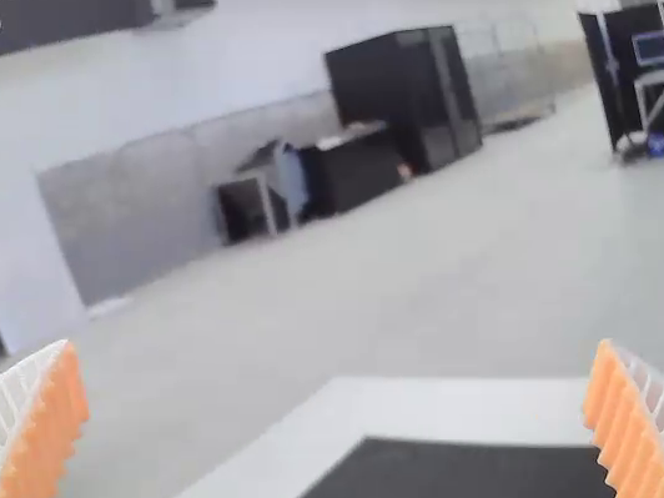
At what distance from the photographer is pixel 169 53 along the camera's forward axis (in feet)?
21.39

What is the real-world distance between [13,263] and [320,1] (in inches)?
182.60

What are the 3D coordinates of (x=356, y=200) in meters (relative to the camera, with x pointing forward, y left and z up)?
(7.333, -0.258, 0.517)

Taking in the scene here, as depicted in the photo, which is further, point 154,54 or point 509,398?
point 154,54

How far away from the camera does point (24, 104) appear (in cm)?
553.4

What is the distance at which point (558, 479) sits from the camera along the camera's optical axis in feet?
2.96

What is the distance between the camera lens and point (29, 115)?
5578 millimetres

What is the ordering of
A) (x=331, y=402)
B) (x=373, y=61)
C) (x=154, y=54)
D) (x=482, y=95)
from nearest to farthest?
(x=331, y=402) → (x=154, y=54) → (x=373, y=61) → (x=482, y=95)

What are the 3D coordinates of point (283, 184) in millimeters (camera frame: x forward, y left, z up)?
(7163, 499, 676)

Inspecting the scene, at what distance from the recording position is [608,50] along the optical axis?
22.281ft

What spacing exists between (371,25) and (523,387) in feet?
25.03

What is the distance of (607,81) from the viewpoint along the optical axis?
6.80 meters

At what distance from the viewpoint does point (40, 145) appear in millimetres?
5672

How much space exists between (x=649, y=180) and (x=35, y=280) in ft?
18.01

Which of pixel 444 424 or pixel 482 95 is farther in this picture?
pixel 482 95

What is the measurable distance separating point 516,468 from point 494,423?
17.4 centimetres

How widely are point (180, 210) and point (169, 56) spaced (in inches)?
61.81

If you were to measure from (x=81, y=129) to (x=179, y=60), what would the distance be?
4.248 feet

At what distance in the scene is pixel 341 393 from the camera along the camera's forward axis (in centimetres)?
146.1

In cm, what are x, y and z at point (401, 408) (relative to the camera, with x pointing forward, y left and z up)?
(130.6, -13.5, -31.0)

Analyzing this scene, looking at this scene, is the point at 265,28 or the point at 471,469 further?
the point at 265,28

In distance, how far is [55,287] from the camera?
5799 mm

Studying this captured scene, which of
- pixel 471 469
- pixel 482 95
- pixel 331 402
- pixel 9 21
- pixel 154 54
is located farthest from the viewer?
pixel 482 95
